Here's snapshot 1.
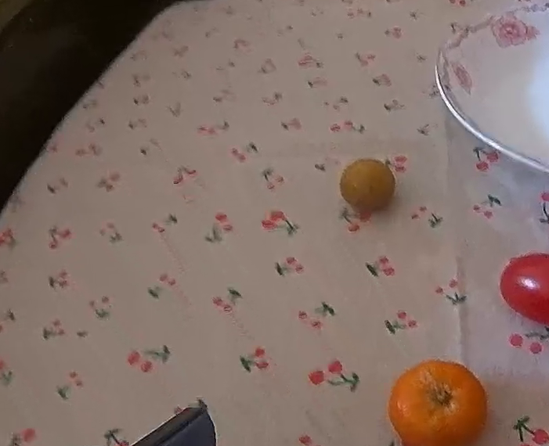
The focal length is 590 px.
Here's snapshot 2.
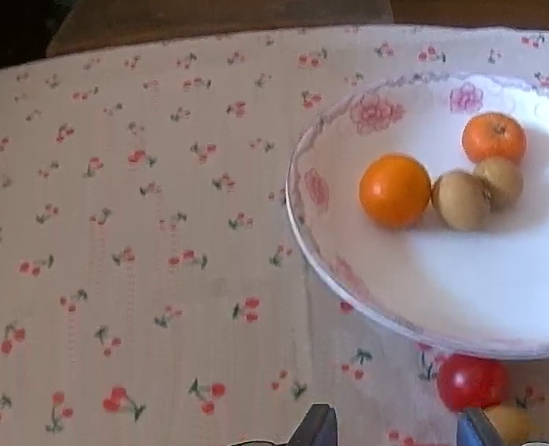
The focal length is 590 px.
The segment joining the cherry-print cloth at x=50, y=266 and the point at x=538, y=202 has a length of 25.5 cm.
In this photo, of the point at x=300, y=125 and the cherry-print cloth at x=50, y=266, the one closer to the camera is the cherry-print cloth at x=50, y=266.
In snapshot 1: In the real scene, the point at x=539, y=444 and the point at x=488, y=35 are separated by 25.2 cm, point to point.
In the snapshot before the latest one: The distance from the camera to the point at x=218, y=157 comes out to 33.5 cm.
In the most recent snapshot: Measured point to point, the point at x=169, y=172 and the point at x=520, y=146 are 19.3 cm apart.
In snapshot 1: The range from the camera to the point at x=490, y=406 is 20.0 cm.
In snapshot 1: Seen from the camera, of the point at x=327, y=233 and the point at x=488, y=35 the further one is the point at x=488, y=35.
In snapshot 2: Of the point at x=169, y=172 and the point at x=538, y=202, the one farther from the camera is the point at x=169, y=172.
